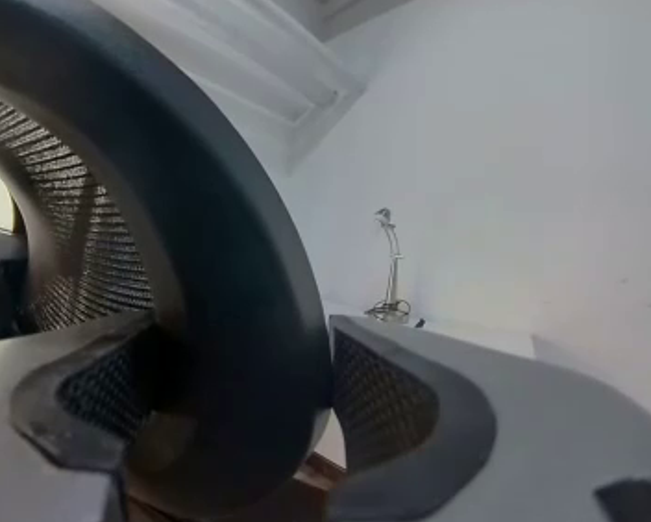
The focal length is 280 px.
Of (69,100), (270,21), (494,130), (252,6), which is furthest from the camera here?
(494,130)

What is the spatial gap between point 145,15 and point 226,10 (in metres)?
0.38

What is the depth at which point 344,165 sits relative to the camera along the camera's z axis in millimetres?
1444

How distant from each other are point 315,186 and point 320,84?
0.58m

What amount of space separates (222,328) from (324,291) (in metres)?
1.41

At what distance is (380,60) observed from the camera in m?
1.31

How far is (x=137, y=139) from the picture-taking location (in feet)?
0.16

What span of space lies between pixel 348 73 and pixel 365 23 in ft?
1.82

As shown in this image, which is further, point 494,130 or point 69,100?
point 494,130

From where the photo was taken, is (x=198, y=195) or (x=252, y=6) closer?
(x=198, y=195)

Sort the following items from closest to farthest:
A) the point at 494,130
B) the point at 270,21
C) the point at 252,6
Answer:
the point at 252,6, the point at 270,21, the point at 494,130

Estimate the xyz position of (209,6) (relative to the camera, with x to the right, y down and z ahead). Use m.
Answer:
(-0.400, -0.971, 0.721)

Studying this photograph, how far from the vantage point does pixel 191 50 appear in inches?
38.45

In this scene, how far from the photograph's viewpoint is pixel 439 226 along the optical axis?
116.8cm

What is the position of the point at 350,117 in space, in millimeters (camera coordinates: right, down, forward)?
(167, -773, 1428)

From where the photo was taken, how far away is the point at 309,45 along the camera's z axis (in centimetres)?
100.3

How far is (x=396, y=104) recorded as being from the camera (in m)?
1.27

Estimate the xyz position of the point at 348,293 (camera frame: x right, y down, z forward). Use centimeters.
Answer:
(11.1, 15.5, 139.9)

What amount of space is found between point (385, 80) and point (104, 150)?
1.59 metres

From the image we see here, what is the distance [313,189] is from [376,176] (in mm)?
384

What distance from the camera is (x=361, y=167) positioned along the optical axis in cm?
138.8

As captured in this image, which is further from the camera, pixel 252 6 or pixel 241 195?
pixel 252 6

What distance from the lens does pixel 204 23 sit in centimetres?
79.4
